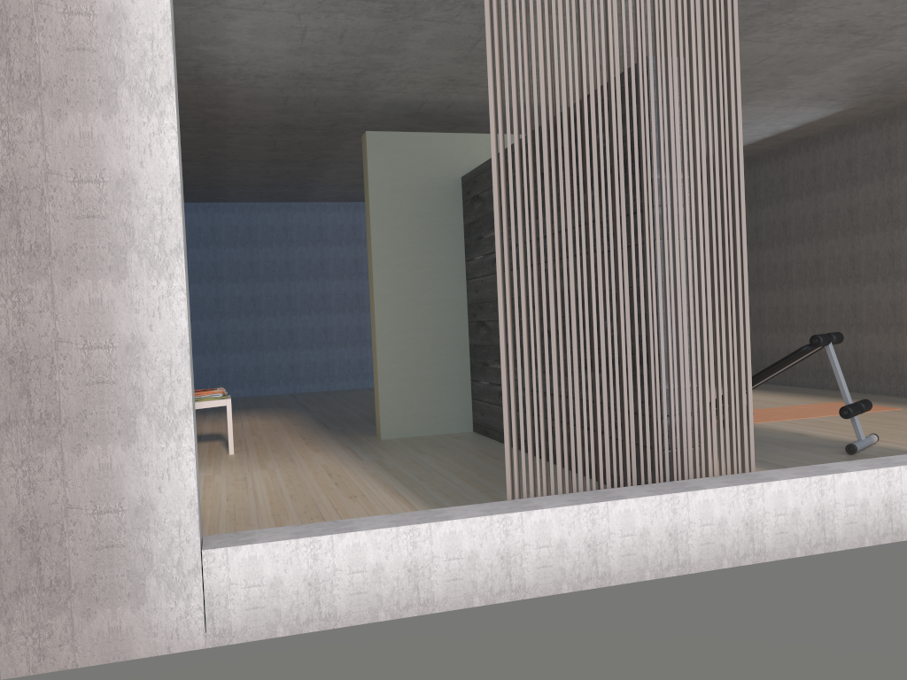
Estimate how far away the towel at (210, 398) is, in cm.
613.3
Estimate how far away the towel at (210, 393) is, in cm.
613.1
